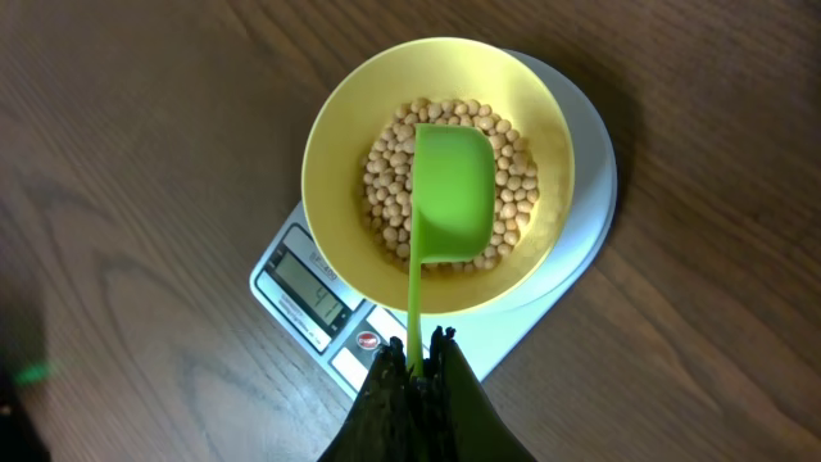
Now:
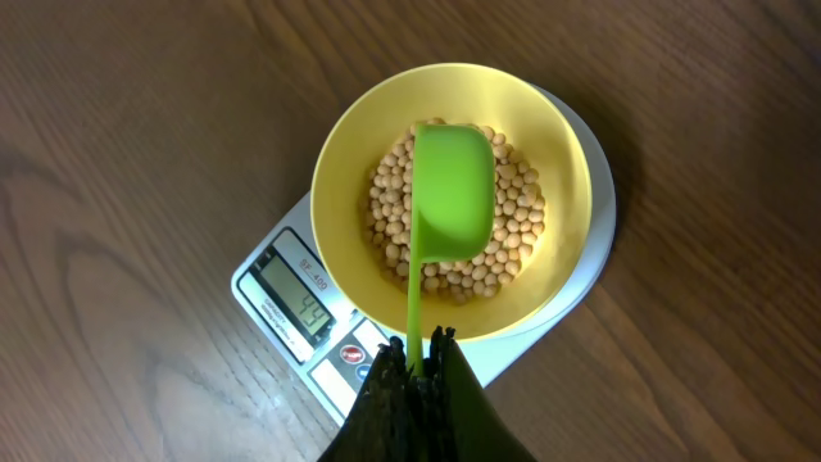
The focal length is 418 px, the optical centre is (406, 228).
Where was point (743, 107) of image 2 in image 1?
[748, 43]
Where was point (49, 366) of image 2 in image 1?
[101, 376]
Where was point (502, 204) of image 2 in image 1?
[494, 175]
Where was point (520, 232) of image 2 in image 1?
[515, 201]
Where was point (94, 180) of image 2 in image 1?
[121, 201]
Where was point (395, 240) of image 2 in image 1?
[393, 223]
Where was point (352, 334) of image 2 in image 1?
[365, 320]
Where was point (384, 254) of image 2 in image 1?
[383, 238]
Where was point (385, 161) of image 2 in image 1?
[375, 146]
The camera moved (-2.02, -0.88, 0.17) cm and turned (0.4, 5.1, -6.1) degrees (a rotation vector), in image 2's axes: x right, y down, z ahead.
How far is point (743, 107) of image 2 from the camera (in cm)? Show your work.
Same point in image 1: (748, 43)
Lens distortion: small
Without the rotation = (748, 43) rotated by (-0.4, -5.1, 6.1) degrees = (705, 91)
Shift in x = 705 - 743 = -38 px
Pixels from centre = 705 - 406 = 299 px
Depth = (focal length * move right - pixels from centre * move ahead) / shift = (418 * (-2.02) - 299 * 0.17) / (-38) = (-844.36 - 50.83) / (-38) = -895.19 / (-38) = 23.6 cm
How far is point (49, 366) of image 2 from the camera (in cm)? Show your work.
Same point in image 1: (101, 376)
Lens distortion: small
Without the rotation = (101, 376) rotated by (-0.4, -5.1, 6.1) degrees = (23, 353)
Shift in x = 23 - 49 = -26 px
Pixels from centre = 23 - 406 = -383 px
Depth = (focal length * move right - pixels from centre * move ahead) / shift = (418 * (-2.02) - (-383) * 0.17) / (-26) = (-844.36 - (-65.11)) / (-26) = -779.25 / (-26) = 30.0 cm
